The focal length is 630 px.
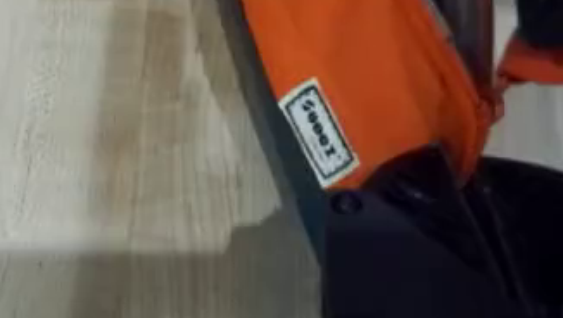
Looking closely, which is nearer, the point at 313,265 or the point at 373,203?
the point at 373,203

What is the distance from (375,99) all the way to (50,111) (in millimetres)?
142

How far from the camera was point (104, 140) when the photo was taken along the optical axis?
26.6 centimetres

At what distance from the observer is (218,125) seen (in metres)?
0.278

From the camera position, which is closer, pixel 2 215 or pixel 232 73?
pixel 2 215

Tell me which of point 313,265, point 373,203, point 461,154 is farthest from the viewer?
point 313,265

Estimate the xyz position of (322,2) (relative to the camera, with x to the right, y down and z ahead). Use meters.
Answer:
(0.013, -0.050, 0.200)

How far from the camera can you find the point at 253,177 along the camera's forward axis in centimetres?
27.6

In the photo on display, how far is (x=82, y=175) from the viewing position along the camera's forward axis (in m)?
0.261

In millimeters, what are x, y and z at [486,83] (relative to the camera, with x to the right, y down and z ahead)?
(61, -22, 184)

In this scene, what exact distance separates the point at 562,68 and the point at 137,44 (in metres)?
0.182

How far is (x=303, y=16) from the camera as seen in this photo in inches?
8.09

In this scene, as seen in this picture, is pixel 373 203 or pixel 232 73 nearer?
pixel 373 203

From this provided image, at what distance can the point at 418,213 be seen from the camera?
15.5cm

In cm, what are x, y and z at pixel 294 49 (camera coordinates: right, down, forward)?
(0.5, -3.7, 21.1)

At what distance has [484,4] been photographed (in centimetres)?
19.6

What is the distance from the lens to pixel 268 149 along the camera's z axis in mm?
280

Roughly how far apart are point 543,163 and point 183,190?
0.584 ft

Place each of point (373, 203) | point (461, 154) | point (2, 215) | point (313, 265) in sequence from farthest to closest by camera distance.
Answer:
point (313, 265)
point (2, 215)
point (461, 154)
point (373, 203)

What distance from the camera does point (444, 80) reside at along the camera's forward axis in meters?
0.184

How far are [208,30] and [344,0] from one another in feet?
0.350

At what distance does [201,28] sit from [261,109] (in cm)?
4.6

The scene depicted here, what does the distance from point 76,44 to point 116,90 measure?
2.7cm
